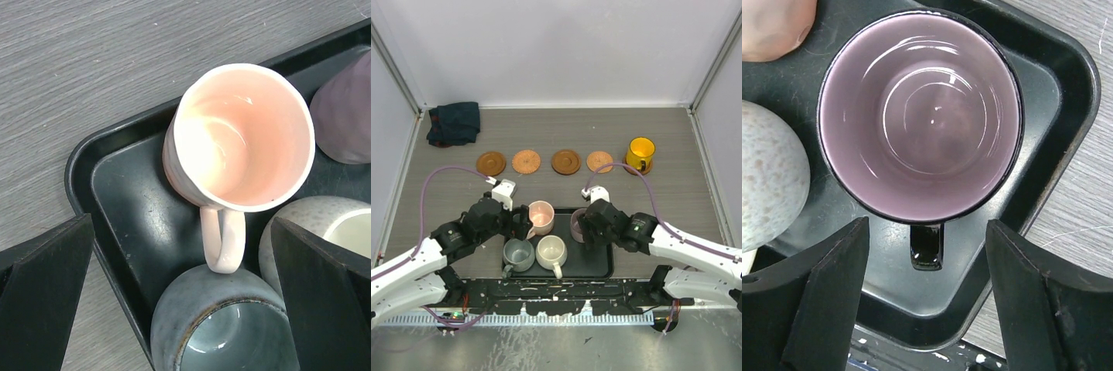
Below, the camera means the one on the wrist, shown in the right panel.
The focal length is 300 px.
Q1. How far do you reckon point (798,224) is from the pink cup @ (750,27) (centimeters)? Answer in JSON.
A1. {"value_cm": 14.0}

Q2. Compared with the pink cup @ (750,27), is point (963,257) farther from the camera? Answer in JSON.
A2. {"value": true}

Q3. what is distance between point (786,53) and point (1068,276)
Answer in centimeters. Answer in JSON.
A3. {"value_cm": 20.6}

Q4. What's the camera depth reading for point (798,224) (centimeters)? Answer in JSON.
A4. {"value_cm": 23.7}

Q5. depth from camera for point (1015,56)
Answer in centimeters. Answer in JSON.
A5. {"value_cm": 19.6}

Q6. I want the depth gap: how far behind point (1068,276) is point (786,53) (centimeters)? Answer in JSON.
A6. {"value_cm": 12.1}

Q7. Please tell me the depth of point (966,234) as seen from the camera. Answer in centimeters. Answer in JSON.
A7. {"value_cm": 22.6}

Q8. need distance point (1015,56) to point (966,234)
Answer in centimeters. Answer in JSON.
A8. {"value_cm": 12.7}

